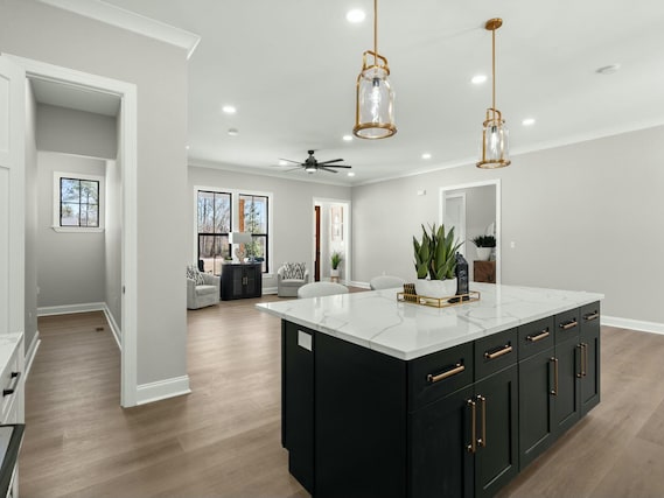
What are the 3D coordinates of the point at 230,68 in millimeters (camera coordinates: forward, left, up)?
(3388, 954, 1699)

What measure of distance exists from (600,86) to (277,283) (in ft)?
21.9

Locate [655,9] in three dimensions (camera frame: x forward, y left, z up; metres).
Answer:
(2.48, -2.24, 1.66)

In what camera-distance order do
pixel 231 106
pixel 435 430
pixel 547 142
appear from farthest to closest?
pixel 547 142
pixel 231 106
pixel 435 430

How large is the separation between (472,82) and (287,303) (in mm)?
3038

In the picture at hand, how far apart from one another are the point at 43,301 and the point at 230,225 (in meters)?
3.49

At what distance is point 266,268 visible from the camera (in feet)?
27.6

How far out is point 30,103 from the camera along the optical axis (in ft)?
10.8

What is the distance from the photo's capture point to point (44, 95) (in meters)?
3.49

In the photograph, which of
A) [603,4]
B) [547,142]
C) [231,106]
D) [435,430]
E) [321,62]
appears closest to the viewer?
[435,430]

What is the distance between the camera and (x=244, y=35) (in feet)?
9.32

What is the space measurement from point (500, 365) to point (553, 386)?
2.10ft

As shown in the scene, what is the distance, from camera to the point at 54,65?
2376mm

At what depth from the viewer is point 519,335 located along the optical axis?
5.78 feet

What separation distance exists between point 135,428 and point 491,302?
2415mm

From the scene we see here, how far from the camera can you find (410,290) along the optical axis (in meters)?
2.22

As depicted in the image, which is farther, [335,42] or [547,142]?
[547,142]

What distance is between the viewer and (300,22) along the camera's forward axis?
8.74 ft

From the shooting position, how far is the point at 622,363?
11.8 ft

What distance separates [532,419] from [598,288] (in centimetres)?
438

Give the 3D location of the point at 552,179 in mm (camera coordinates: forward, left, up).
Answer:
(5678, -3490, 1107)

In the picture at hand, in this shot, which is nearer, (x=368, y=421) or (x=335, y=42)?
(x=368, y=421)

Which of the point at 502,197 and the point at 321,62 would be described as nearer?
the point at 321,62
